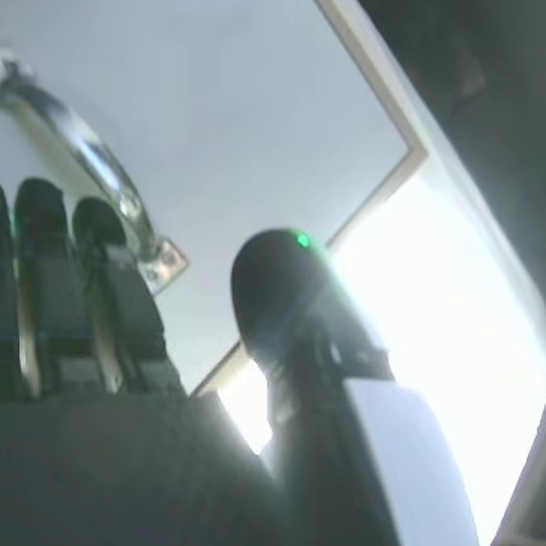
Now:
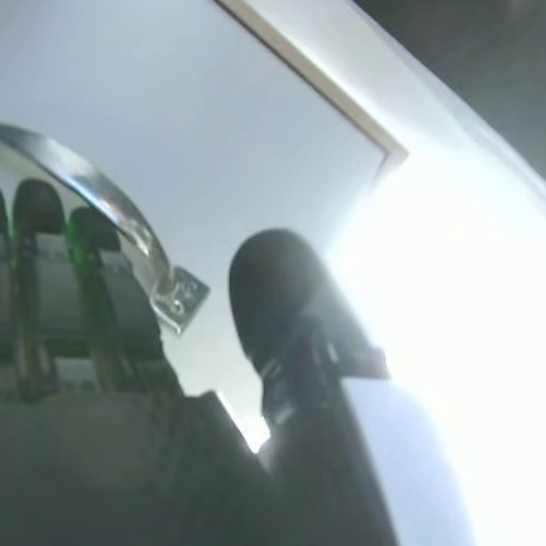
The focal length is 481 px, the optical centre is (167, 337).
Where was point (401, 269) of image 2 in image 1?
[371, 278]
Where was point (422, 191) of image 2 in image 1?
[401, 210]
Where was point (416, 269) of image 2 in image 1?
[383, 281]
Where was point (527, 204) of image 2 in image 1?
[484, 246]
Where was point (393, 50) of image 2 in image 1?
[399, 73]
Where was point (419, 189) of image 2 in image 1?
[398, 208]
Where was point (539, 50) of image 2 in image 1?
[519, 110]
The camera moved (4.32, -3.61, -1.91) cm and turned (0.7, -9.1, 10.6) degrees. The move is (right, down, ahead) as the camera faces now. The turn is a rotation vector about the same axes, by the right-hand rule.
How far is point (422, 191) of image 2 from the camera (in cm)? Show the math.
Match in image 1: (401, 210)
Lens distortion: too large to triangulate
Depth ~ 55.0 cm
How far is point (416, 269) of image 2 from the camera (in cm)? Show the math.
Match in image 1: (383, 281)
Lens distortion: small
Without the rotation = (383, 281) rotated by (-0.7, 9.1, -10.6) degrees = (466, 233)
Parallax in x = 466 - 416 = 50 px
Pixels from centre = 466 - 167 = 299 px
Depth = (focal length * move right - pixels from centre * move ahead) / parallax = (481 * 4.32 - 299 * (-1.91)) / 50 = (2077.92 - (-571.09)) / 50 = 2649.01 / 50 = 53.0 cm
